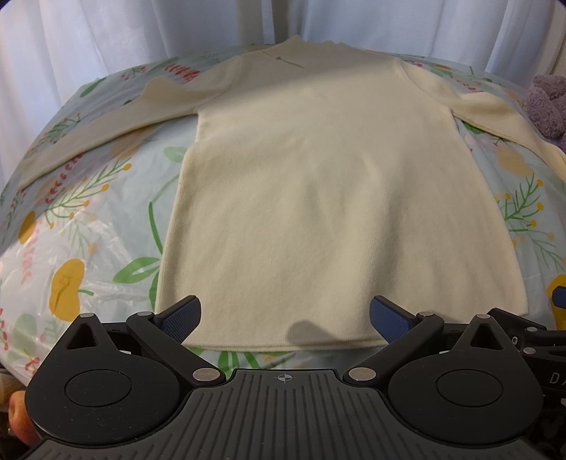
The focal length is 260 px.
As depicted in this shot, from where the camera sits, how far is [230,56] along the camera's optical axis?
1.463ft

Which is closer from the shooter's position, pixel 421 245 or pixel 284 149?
pixel 421 245

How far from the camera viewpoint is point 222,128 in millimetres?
316

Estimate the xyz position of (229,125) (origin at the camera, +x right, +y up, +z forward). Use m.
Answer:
(-0.071, 0.141, 0.318)

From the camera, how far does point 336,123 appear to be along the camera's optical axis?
1.032 feet

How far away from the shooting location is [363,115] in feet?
1.057

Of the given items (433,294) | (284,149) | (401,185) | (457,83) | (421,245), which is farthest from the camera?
(457,83)

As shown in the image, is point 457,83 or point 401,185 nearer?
point 401,185

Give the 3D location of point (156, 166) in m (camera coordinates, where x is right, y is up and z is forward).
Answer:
(-0.161, 0.086, 0.301)

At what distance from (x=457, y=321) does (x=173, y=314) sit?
223 millimetres

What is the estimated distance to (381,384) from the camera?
60 mm

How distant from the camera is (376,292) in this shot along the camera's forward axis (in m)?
0.205

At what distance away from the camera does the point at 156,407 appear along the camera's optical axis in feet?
0.149

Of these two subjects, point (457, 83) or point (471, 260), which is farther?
point (457, 83)

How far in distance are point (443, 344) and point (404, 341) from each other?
0.079 ft

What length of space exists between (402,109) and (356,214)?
21.7cm

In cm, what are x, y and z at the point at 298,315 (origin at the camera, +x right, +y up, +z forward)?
(1.2, -6.4, 20.2)

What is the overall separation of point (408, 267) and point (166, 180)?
0.907 feet

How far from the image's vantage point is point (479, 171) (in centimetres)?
27.2

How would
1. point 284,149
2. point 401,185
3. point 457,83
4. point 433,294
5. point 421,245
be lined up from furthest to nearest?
point 457,83, point 284,149, point 401,185, point 421,245, point 433,294

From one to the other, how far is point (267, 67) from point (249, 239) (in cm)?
34.0

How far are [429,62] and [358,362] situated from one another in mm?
664

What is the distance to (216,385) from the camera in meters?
0.058
